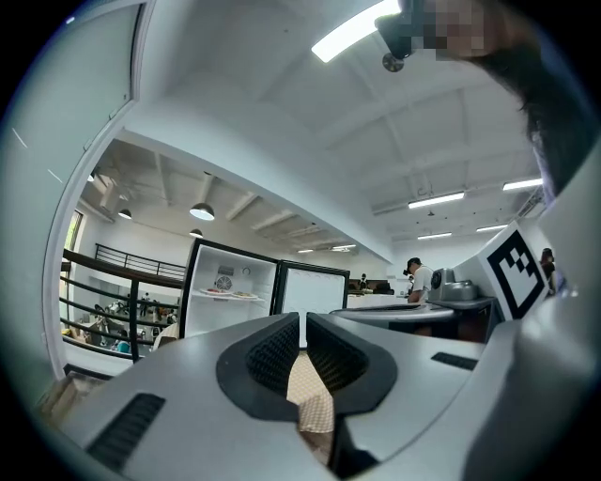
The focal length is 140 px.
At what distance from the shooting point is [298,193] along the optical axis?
2072 millimetres

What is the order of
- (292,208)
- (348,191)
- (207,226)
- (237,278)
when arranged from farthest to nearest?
(207,226)
(348,191)
(292,208)
(237,278)

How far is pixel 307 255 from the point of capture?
5.96 metres

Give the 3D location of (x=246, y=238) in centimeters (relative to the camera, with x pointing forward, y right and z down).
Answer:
(540.6, -220.7, -16.6)

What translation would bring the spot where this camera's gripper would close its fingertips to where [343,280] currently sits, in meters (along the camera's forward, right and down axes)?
(0.682, 0.231, 0.169)

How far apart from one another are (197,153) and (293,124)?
5.988 ft

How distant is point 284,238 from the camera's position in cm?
564.8

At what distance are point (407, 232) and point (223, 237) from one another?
7.10m

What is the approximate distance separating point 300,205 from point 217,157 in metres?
1.25

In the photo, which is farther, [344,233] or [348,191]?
[348,191]

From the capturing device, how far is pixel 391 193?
3.48 meters

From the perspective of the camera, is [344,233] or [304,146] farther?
[344,233]

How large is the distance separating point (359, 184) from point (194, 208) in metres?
3.78

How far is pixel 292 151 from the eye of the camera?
209.8 cm

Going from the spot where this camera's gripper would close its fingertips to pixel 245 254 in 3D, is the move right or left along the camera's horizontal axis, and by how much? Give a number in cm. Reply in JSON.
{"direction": "left", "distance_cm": 26.5}

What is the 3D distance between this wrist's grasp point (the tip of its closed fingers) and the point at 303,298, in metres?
0.64

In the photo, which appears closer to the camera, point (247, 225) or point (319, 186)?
point (319, 186)

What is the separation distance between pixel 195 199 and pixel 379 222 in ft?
20.45

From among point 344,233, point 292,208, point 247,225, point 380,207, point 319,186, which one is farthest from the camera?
point 247,225

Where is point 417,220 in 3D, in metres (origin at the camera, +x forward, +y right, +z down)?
(4.158, 4.051, -0.777)

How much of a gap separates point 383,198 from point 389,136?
76.54 inches

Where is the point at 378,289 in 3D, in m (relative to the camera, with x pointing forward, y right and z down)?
(3.011, 1.805, 1.120)

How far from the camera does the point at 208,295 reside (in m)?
0.51

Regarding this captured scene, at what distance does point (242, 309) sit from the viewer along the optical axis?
75.8 centimetres

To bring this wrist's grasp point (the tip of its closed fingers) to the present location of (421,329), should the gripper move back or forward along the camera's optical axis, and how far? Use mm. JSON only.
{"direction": "back", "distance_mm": 33}

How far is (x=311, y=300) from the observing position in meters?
0.71

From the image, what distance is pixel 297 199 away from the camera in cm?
203.4
